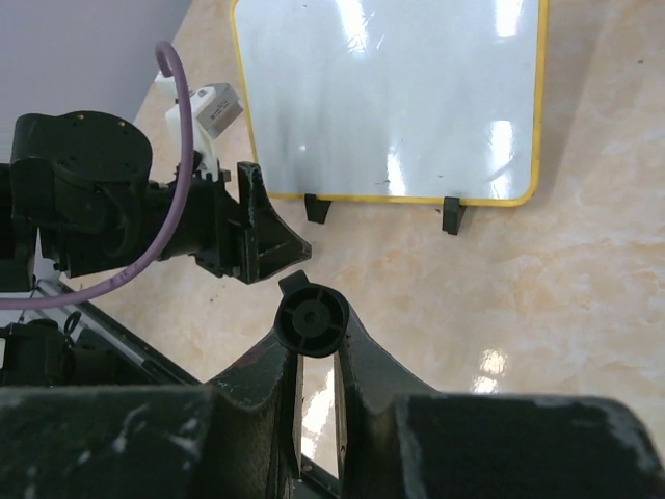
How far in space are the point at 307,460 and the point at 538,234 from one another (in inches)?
11.44

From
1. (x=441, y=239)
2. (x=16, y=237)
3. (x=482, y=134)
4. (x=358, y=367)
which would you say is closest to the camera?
(x=358, y=367)

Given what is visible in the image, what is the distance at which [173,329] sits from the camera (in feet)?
1.72

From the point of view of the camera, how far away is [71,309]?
0.65 m

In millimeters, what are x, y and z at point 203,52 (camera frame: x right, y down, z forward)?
(-222, -345, 695)

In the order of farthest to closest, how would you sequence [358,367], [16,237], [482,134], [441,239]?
[441,239] → [482,134] → [16,237] → [358,367]

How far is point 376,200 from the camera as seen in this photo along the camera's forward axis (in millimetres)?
400

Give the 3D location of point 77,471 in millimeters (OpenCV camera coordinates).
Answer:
(-19, 16, 30)

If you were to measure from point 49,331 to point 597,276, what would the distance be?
554mm

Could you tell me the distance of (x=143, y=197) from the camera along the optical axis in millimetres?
254

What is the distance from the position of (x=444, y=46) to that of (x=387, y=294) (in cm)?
21.8

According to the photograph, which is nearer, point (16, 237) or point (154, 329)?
point (16, 237)

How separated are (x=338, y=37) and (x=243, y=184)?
162mm

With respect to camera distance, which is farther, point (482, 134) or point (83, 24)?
point (83, 24)

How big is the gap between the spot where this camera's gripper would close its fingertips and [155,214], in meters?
0.17

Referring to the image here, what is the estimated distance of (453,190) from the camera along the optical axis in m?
0.35

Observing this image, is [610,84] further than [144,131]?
No

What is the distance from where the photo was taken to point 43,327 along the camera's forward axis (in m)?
0.46

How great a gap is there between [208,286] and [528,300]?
1.205 feet

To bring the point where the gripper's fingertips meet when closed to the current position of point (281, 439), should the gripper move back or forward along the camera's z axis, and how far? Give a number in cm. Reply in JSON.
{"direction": "back", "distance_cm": 7.6}

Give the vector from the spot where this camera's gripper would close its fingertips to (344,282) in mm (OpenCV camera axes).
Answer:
(16, 10, 268)

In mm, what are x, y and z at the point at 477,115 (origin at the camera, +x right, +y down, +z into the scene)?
(116, -109, 323)

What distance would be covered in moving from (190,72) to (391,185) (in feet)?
1.64

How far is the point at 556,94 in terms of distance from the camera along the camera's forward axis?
0.37 metres

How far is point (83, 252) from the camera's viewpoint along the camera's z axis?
0.26 meters

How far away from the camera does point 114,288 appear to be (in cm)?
24.4

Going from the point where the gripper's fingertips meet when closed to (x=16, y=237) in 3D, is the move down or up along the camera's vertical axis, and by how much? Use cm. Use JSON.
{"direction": "up", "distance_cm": 2.9}
